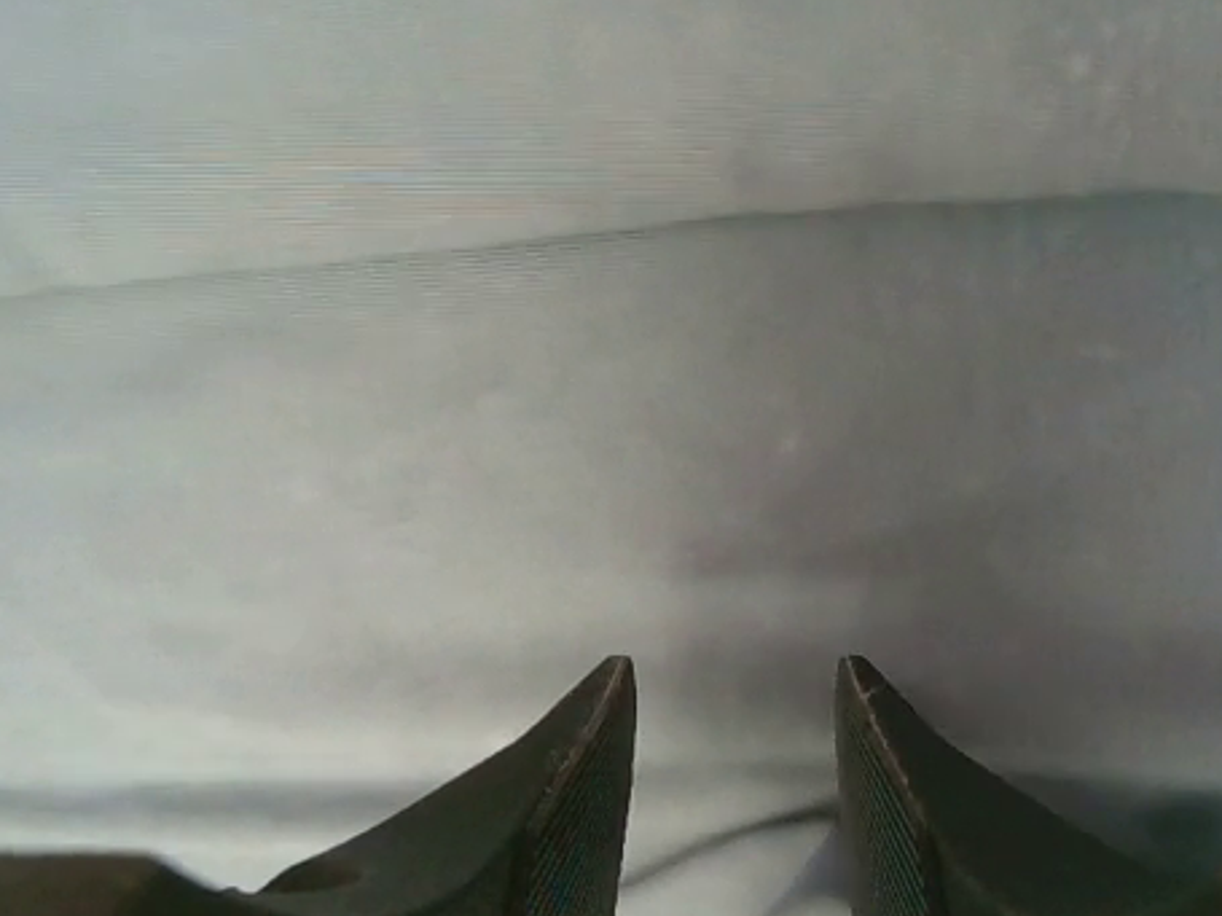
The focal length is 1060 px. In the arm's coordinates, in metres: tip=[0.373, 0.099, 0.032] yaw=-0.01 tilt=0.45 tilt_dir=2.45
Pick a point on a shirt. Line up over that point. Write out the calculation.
Shirt: pixel (742, 291)
Going straight down, the gripper lands at: (775, 604)
Gap right in the image ≈ -0.005 m
Gap up in the image ≈ 0.049 m
Image right, in the arm's axes = (cos(yaw), sin(yaw)) = (cos(-0.01), sin(-0.01)) = (1.000, -0.010)
Image up, in the arm's axes = (-sin(yaw), cos(yaw)) = (0.010, 1.000)
Move = gap right * image right + gap up * image up = -0.005 * (1.000, -0.010) + 0.049 * (0.010, 1.000) = (-0.005, 0.049) m
Target = tip + move = (0.373, 0.099) + (-0.005, 0.049) = (0.368, 0.148) m
Length of the move = sqrt((-0.005)^2 + 0.049^2) = 0.049 m
Lined up to begin with (within 0.02 m)? 0.049 >= 0.02, so no
